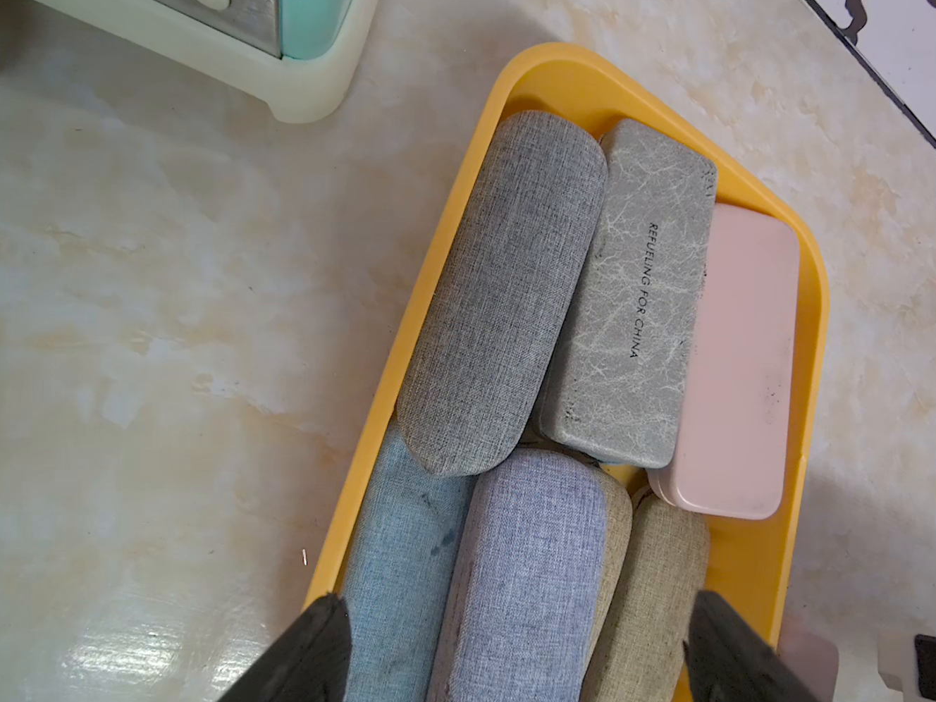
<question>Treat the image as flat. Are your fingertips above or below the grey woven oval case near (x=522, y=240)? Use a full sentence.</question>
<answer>In the image, the fingertips are below the grey woven oval case near (x=522, y=240).</answer>
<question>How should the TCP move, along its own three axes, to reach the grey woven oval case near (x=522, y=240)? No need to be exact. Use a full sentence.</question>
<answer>The hand-frame displacement from the fingertips to the grey woven oval case near (x=522, y=240) is 1 centimetre to the right, 4 centimetres up and 14 centimetres forward.</answer>
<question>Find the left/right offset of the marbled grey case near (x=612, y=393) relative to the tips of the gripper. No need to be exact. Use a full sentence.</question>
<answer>To be in line with the marbled grey case near (x=612, y=393), the fingertips should slide 5 centimetres to the right.</answer>
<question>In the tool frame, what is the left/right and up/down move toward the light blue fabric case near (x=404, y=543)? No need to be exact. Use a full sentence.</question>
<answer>To center the light blue fabric case near (x=404, y=543) on the tool axis, the gripper moves 5 centimetres to the left and 8 centimetres down.</answer>
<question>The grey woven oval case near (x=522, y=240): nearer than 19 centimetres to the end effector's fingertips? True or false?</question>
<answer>true</answer>
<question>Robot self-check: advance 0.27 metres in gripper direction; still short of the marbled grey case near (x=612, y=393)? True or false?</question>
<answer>false</answer>
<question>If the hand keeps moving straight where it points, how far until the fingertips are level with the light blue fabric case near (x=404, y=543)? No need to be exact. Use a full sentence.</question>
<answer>The gripper's remaining advance to be level with the light blue fabric case near (x=404, y=543) is 9 centimetres.</answer>
